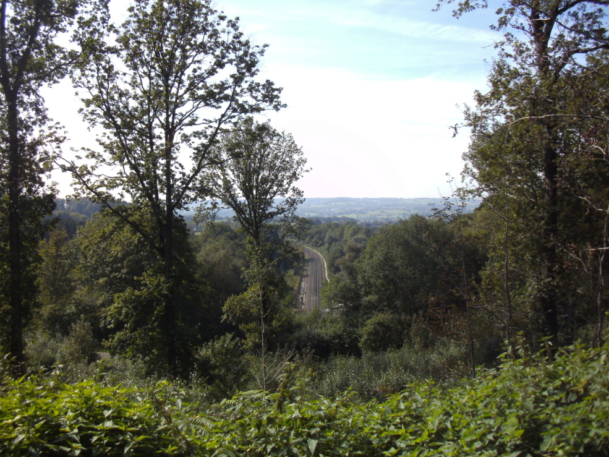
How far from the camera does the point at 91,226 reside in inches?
521

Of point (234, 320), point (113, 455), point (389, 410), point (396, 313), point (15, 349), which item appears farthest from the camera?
point (396, 313)

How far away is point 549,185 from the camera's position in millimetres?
8234

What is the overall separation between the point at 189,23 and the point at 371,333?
19.4 metres

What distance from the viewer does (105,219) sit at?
1311 cm

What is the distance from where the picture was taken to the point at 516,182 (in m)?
8.18

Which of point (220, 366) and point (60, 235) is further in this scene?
point (60, 235)

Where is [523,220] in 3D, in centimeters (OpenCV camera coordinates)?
(498, -18, 838)

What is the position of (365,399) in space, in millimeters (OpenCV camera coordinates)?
(1944, 5439, 11816)

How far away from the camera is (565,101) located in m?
6.76

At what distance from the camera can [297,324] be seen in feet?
88.5

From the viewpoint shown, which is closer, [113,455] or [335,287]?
[113,455]

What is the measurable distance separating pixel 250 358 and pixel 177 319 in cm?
298

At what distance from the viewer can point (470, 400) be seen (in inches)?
143

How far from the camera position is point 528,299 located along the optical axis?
8155mm

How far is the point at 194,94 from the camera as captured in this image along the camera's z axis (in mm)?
13518

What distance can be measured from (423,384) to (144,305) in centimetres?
1062

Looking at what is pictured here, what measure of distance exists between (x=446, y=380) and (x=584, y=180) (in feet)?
18.5

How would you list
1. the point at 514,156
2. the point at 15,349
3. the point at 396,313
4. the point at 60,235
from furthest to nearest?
the point at 60,235, the point at 396,313, the point at 15,349, the point at 514,156

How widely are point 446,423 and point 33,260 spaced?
1209 cm

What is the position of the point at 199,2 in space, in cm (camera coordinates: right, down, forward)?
(-365, -785, 1285)

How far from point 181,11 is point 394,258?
872 inches

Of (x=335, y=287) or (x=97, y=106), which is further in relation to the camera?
(x=335, y=287)
